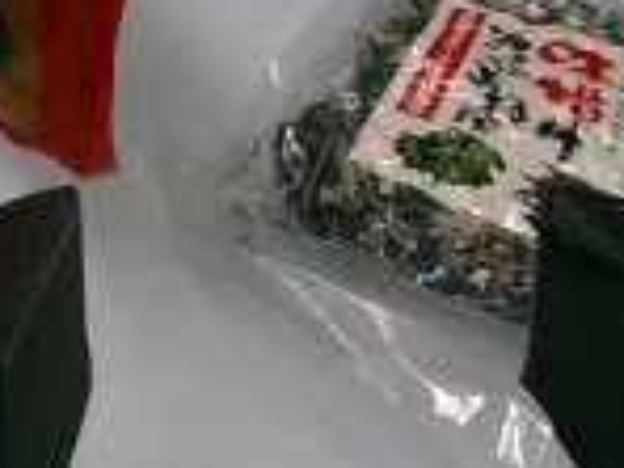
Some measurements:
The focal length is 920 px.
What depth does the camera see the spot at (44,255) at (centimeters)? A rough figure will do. 8
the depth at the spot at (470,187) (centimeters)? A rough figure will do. 30
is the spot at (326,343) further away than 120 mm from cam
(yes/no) Yes
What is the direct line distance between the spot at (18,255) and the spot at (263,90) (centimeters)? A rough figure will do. 26
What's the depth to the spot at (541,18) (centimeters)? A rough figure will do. 38
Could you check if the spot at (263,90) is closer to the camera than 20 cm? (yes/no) No
